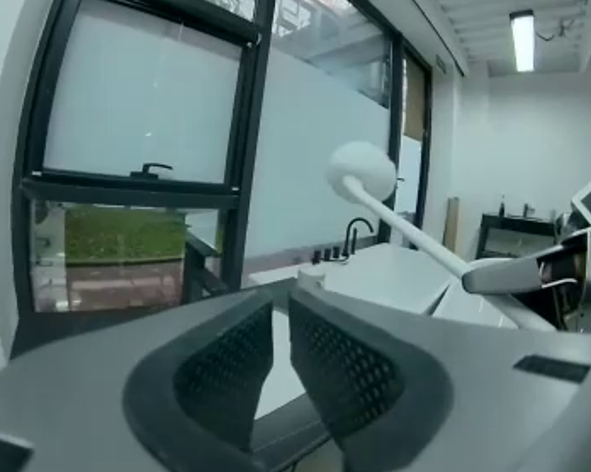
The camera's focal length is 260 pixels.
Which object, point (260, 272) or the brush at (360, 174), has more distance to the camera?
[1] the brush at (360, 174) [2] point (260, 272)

2

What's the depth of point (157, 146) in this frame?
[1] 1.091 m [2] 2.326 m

1

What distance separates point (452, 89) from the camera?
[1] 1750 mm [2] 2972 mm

2

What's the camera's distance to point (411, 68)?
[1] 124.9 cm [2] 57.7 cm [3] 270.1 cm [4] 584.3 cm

3

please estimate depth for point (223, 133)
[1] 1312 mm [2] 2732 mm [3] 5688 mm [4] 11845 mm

1

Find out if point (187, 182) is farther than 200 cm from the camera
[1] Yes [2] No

2

